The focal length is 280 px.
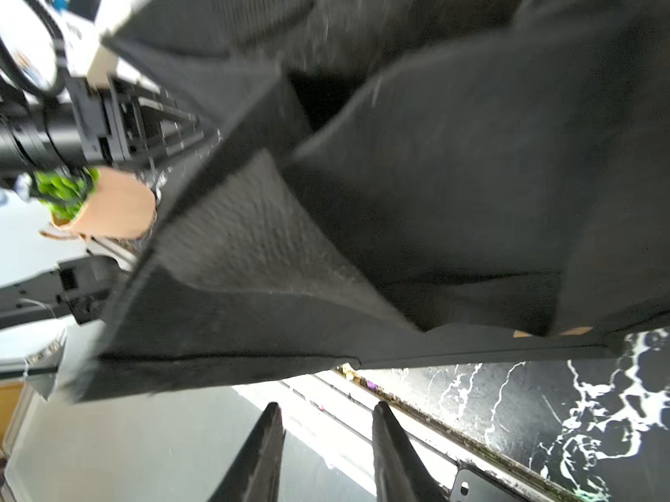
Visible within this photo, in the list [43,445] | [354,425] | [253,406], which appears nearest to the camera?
[354,425]

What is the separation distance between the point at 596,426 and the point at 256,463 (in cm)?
33.0

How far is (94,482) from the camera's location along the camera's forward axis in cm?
48.4

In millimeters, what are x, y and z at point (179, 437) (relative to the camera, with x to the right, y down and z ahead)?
(-243, 272, 429)

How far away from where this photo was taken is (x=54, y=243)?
23.59 inches

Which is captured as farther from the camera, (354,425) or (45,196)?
(45,196)

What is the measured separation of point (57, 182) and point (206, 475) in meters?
0.47

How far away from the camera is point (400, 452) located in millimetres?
71

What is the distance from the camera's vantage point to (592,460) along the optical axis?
0.821 ft

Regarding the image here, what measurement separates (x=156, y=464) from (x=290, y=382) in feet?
0.92

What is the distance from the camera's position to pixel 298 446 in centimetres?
35.1

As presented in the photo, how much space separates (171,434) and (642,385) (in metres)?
0.58

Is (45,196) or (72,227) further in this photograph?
(72,227)

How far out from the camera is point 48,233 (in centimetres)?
57.1

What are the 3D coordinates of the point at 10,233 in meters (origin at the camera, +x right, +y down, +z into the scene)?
(-0.644, -0.033, 0.540)

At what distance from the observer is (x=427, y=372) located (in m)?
0.31

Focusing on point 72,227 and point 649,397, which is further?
point 72,227

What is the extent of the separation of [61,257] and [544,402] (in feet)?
2.93

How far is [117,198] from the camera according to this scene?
497 mm

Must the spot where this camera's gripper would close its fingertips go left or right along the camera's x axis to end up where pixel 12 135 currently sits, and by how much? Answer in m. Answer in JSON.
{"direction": "left", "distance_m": 0.261}

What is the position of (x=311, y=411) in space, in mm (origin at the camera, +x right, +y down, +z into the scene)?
(-31, 190, 354)

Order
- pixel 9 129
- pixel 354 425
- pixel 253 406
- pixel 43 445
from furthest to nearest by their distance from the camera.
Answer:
pixel 43 445 > pixel 253 406 > pixel 354 425 > pixel 9 129

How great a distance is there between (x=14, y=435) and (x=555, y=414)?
3.377 feet

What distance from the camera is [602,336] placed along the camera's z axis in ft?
0.85

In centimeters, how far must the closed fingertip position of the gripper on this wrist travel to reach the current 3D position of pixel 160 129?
28.1

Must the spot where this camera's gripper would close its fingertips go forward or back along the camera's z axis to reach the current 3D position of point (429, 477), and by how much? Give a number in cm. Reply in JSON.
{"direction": "back", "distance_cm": 2.9}

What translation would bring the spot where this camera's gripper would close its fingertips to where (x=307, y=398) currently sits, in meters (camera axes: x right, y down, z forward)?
(-0.034, 0.125, 0.265)
